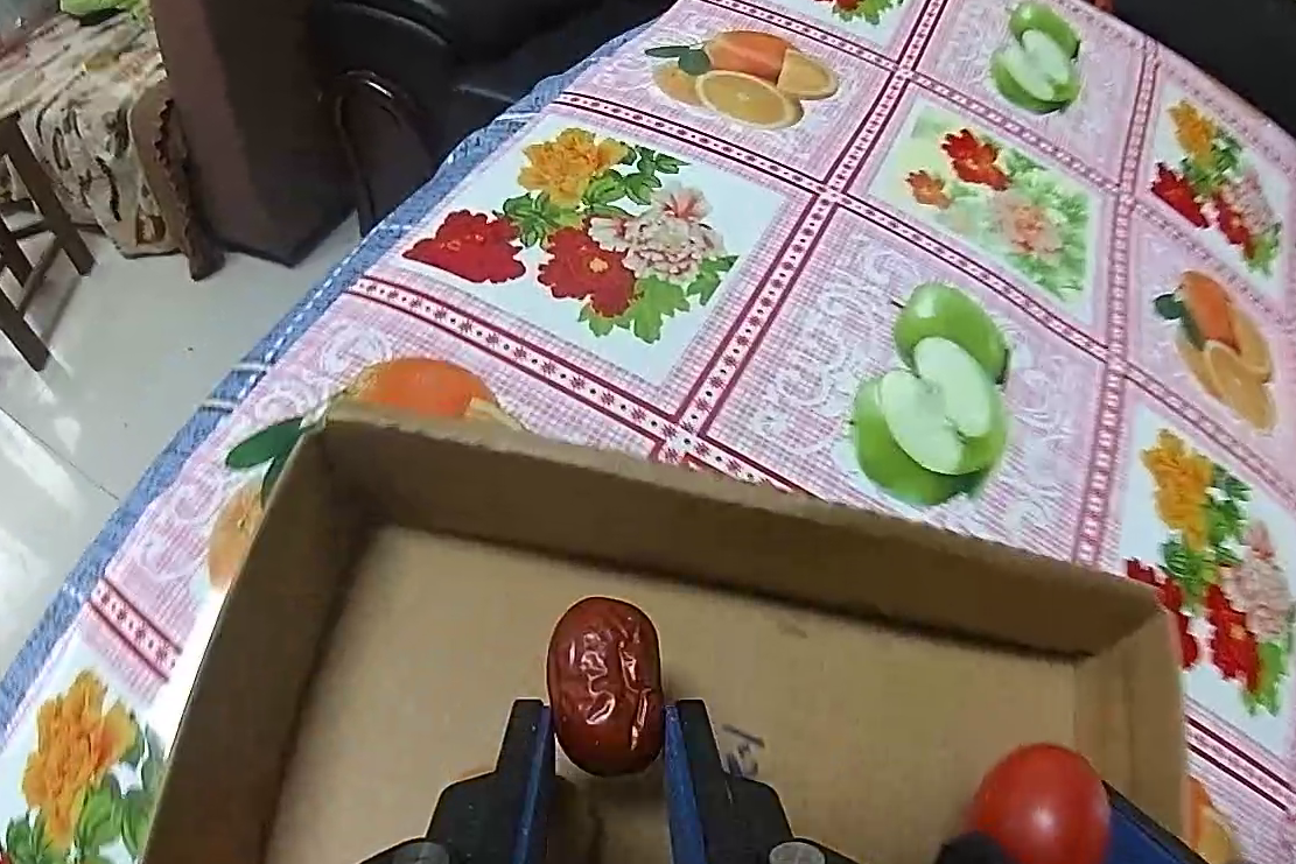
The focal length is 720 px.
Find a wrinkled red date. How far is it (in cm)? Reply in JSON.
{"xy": [606, 648], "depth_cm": 12.0}
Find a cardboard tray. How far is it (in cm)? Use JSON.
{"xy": [864, 659], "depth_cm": 16.1}
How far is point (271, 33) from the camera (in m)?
0.847
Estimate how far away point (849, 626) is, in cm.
16.4
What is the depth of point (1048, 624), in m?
0.151
